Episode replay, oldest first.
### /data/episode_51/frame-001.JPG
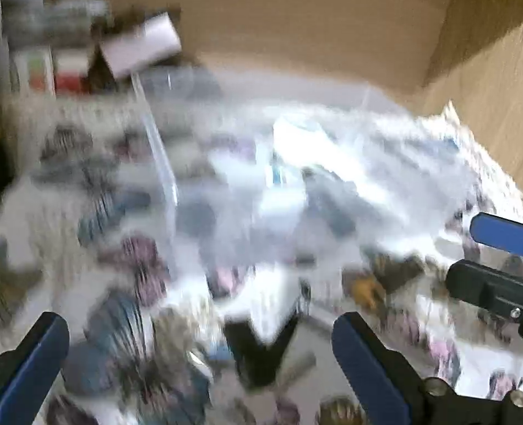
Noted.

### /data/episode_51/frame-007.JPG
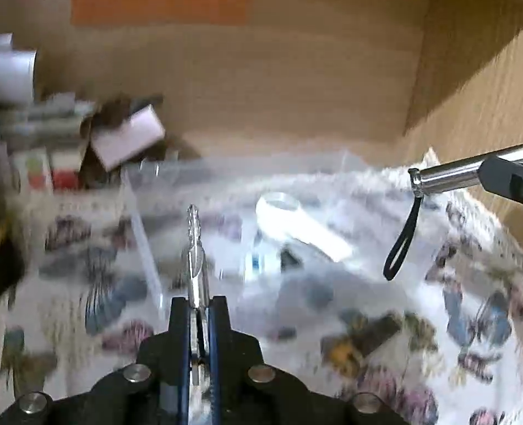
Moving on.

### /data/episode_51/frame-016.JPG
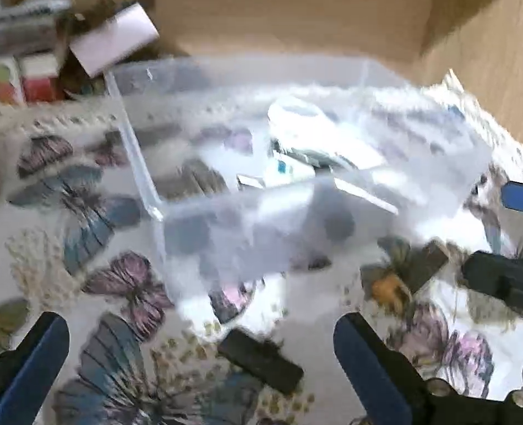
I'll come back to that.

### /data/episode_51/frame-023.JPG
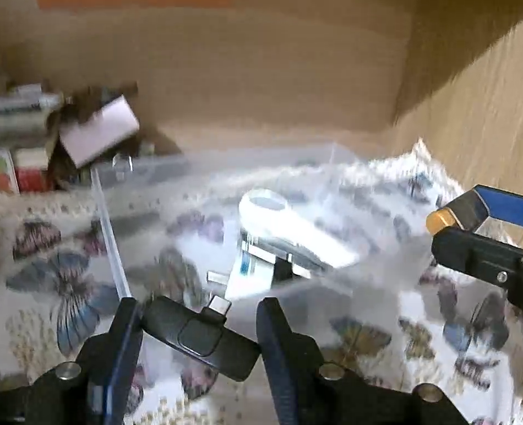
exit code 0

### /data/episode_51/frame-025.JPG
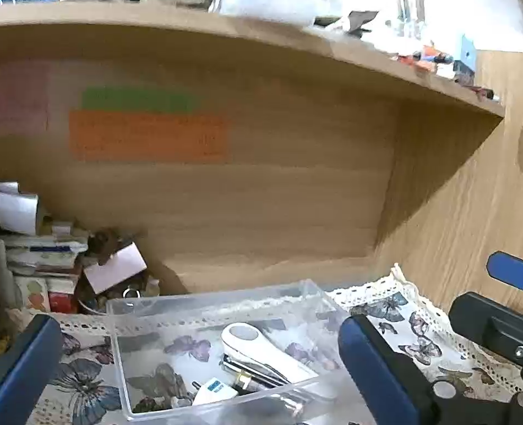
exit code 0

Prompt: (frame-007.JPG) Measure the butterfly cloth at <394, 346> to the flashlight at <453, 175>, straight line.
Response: 15.8 cm

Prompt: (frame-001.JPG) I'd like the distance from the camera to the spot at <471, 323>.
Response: 22.7 cm

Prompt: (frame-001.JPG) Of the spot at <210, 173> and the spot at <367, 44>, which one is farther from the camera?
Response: the spot at <367, 44>

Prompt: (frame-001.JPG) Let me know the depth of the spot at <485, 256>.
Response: 29.7 cm

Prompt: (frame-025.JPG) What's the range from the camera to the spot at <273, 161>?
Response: 49.1 cm

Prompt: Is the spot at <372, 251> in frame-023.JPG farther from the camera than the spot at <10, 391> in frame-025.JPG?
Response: yes

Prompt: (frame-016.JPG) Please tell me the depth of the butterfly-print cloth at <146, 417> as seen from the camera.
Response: 12.5 cm

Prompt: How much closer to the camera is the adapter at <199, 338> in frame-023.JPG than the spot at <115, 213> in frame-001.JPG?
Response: 10.3 cm

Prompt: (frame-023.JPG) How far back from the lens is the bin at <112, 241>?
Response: 18.3 cm

